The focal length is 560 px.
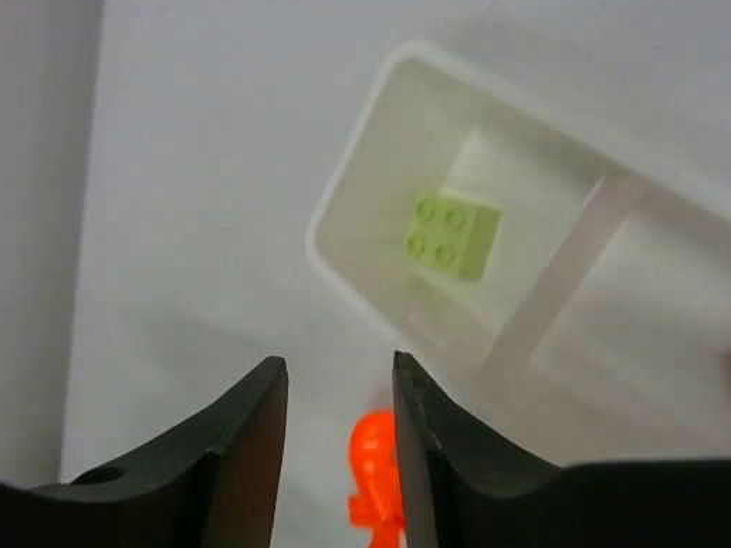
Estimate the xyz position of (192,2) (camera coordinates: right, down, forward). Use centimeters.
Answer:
(-13.6, -21.3, 44.3)

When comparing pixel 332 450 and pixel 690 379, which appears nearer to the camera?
pixel 690 379

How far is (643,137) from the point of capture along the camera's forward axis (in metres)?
0.210

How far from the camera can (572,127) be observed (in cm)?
18.5

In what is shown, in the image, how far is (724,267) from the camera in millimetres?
186

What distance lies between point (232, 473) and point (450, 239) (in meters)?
0.167

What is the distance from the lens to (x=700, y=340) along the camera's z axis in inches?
7.46

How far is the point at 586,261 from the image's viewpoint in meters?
0.209

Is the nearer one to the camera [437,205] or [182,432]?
[182,432]

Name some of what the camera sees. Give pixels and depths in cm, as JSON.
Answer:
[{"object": "tray", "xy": [385, 311], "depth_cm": 21.1}]

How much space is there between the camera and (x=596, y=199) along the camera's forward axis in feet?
0.597

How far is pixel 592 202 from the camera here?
0.182m

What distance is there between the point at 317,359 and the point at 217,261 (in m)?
0.123

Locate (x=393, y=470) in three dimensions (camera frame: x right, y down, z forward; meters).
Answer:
(0.014, 0.096, 0.269)

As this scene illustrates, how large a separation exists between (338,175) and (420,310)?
6.4 centimetres

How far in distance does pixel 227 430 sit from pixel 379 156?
164mm

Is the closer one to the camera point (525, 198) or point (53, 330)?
point (525, 198)

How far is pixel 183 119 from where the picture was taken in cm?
44.3
